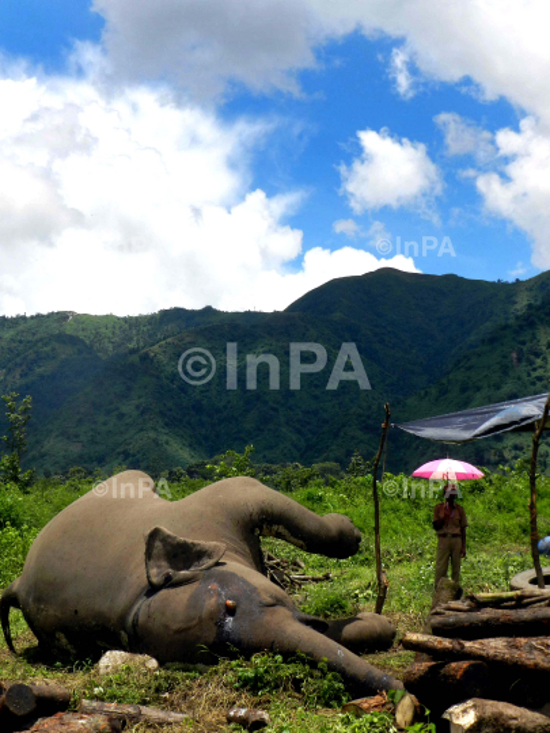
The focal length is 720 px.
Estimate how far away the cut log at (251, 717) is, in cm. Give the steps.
Opposite edges: (226, 716), (270, 722)
Actual size ≈ 29.8 cm
Size in the image = sqrt((270 - 226)^2 + (722 - 716)^2) = 44 px
Depth = focal length * actual size / size in the image = 720 * 29.8 / 44 = 487.6 cm
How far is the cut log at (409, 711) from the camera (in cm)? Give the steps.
Opposite edges: (407, 692), (407, 727)
Actual size ≈ 22.7 cm
Size in the image = 727 - 692 = 35 px
Depth = focal length * actual size / size in the image = 720 * 22.7 / 35 = 467.0 cm
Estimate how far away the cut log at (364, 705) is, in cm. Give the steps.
Opposite edges: (341, 708), (392, 702)
Actual size ≈ 34.8 cm
Size in the image = sqrt((392 - 341)^2 + (708 - 702)^2) = 51 px
Depth = focal length * actual size / size in the image = 720 * 34.8 / 51 = 491.3 cm
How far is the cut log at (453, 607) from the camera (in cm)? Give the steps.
Opposite edges: (431, 610), (475, 609)
Actual size ≈ 34.6 cm
Size in the image = sqrt((475 - 431)^2 + (610 - 609)^2) = 44 px
Depth = focal length * actual size / size in the image = 720 * 34.6 / 44 = 566.2 cm
